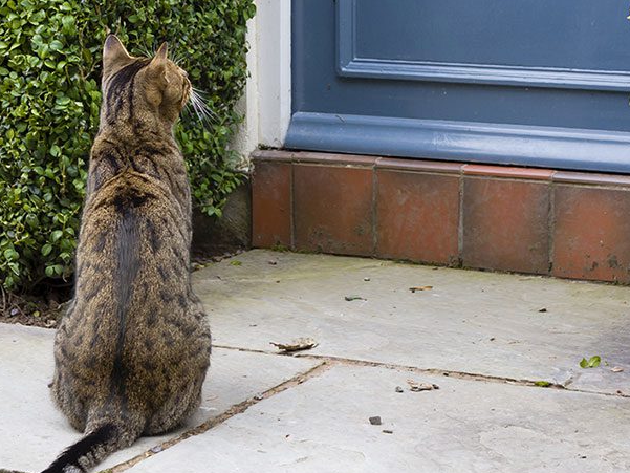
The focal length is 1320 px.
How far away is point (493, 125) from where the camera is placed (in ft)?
20.8

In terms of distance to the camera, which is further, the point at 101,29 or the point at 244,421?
the point at 101,29

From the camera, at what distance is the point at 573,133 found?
20.3 feet

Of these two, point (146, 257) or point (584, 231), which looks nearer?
point (146, 257)

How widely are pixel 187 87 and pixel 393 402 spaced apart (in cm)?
138

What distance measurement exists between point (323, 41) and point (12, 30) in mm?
1838

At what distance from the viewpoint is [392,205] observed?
6.43 metres

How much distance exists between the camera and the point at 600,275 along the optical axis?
6029mm

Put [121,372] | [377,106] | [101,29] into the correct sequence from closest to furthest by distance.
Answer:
[121,372], [101,29], [377,106]

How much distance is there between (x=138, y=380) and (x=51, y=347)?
126 cm

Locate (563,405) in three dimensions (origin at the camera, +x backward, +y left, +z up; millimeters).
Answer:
(-4517, -854, -580)

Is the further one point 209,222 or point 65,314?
point 209,222

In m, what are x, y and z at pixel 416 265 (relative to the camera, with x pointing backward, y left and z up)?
(-6.43, -0.50, -0.14)

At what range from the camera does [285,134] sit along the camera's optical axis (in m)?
6.77

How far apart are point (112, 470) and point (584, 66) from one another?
10.5 feet

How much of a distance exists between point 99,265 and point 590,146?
275cm

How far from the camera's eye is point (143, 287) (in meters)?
4.22

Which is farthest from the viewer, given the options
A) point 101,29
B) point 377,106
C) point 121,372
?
point 377,106

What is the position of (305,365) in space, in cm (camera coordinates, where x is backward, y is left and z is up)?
(-503, 4, -49)

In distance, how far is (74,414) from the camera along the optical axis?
4284 mm

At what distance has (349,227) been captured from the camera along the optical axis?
6549mm

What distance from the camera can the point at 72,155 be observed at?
5483mm

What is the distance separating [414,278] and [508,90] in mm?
1014
